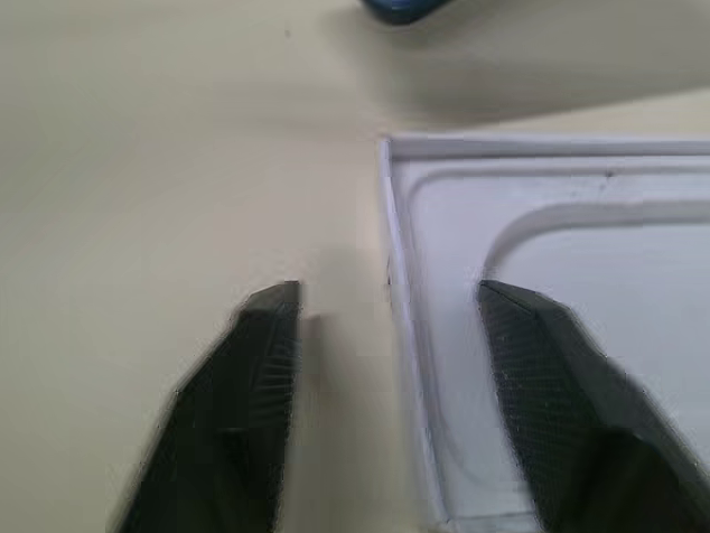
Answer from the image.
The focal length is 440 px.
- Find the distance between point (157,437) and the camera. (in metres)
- 0.063 metres
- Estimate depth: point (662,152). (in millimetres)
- 132 millimetres
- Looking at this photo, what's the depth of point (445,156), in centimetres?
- 12.4 centimetres
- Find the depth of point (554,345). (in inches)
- 2.7 inches
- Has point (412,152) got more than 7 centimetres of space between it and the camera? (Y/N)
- Y
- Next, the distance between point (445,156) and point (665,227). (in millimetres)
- 71 millimetres
